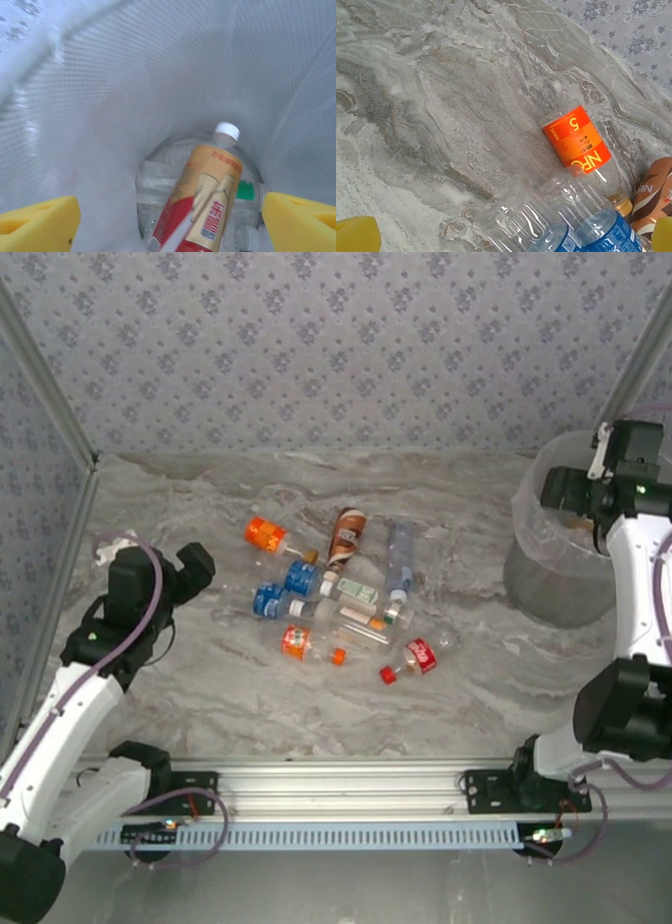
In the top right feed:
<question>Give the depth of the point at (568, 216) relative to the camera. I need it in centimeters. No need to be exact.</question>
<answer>29 cm</answer>
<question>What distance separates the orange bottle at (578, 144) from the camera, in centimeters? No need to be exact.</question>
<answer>33 cm</answer>
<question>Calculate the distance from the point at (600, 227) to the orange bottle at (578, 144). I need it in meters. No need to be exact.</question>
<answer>0.10 m</answer>
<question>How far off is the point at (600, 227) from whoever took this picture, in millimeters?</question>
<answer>288 mm</answer>
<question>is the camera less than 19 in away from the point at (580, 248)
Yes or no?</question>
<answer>yes</answer>
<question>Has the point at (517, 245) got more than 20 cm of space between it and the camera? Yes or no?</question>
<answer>yes</answer>
